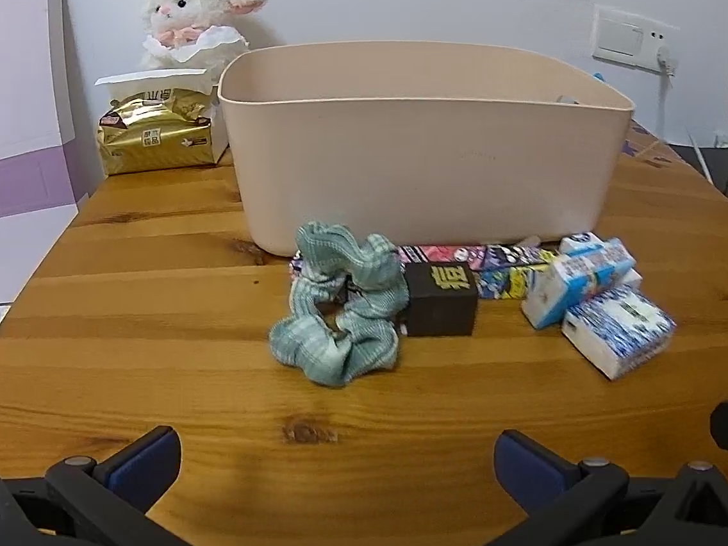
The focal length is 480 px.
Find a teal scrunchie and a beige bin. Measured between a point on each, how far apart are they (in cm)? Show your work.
Teal scrunchie: pixel (364, 343), depth ≈ 24.5 cm
Beige bin: pixel (404, 140), depth ≈ 26.7 cm
Offset in the image plane ≈ 11.9 cm
Depth offset = 26.7 − 24.5 = 2.2 cm
Straight-line distance = √(offset in the image plane² + depth offset²) = √(11.9² + 2.2²) = 12.1 cm
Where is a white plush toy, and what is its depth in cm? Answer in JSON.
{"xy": [190, 8], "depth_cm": 46.5}
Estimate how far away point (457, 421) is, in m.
0.235
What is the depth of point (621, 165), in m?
0.479
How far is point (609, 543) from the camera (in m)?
0.060
